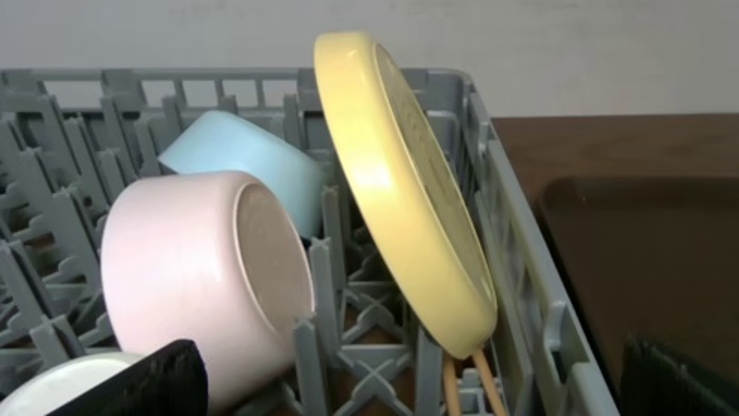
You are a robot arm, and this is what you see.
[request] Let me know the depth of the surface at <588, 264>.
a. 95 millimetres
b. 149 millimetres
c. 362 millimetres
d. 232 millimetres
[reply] c
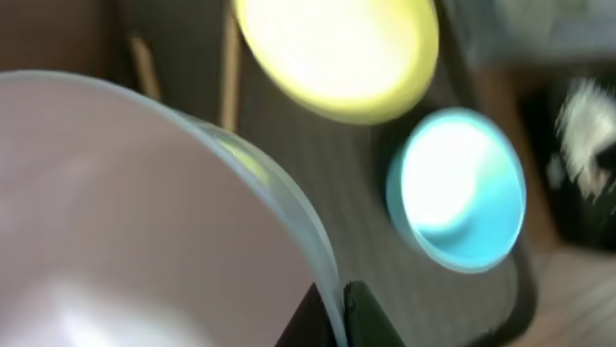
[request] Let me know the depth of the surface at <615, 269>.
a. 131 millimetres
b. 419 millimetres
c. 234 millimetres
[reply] b
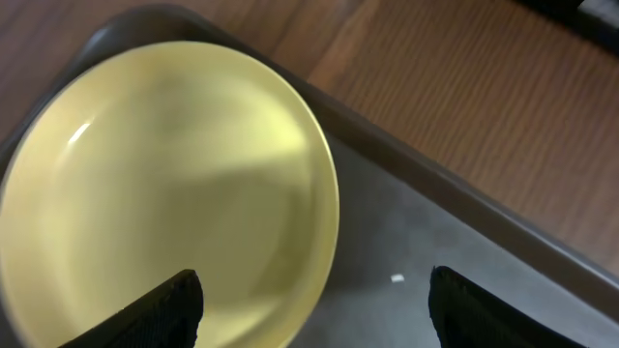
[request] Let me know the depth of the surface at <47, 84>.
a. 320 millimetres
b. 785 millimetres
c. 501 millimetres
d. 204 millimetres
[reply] d
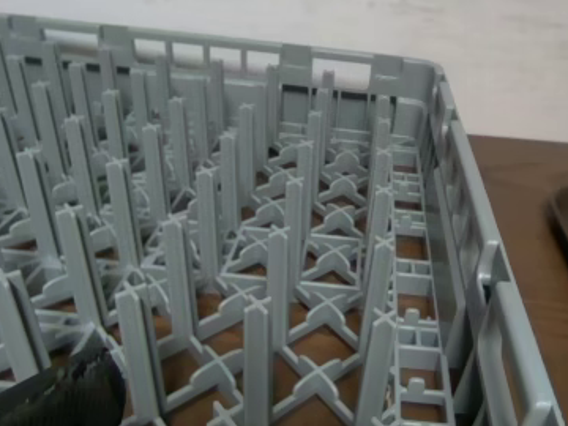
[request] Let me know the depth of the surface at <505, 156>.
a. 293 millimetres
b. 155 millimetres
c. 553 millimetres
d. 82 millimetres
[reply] c
